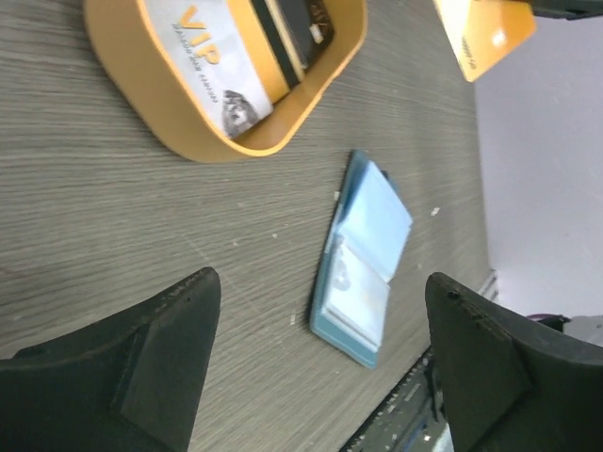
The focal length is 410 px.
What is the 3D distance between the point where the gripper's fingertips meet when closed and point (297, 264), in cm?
12.8

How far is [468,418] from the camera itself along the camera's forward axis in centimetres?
9.9

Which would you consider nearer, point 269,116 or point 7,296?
point 7,296

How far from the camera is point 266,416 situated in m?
0.246

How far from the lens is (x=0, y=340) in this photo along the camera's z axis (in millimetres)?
144

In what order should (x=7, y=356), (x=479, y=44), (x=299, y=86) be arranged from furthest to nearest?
(x=299, y=86), (x=479, y=44), (x=7, y=356)

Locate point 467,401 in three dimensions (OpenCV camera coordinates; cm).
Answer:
(4.2, 4.5, 10.0)

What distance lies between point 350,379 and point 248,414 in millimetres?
117

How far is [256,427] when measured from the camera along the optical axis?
23.9 centimetres

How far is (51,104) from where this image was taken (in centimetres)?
16.1

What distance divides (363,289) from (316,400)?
9.1cm

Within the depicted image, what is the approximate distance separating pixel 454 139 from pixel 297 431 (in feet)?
1.585

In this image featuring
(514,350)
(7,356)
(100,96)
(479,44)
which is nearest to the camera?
(514,350)

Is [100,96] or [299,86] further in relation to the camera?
[299,86]

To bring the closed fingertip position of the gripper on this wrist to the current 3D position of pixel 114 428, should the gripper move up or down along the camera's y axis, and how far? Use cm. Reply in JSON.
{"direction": "down", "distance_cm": 1.9}

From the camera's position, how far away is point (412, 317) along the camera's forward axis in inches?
17.01

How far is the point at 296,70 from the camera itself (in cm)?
25.5

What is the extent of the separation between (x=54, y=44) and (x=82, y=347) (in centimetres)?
13.5

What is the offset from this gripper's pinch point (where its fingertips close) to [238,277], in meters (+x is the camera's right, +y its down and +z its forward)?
(-0.042, 0.010, 0.084)

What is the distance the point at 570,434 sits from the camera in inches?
2.35

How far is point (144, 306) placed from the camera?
106 mm

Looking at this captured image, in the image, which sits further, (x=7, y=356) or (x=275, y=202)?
(x=275, y=202)

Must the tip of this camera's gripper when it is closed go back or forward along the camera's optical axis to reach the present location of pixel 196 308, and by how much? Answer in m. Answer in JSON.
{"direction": "back", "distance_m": 0.026}

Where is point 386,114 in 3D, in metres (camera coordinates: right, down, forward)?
(0.086, -0.112, 0.406)

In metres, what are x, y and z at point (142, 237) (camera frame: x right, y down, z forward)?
(-0.071, 0.005, 0.188)

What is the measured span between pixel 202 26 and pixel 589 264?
738 millimetres

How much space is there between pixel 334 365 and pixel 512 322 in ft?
0.772
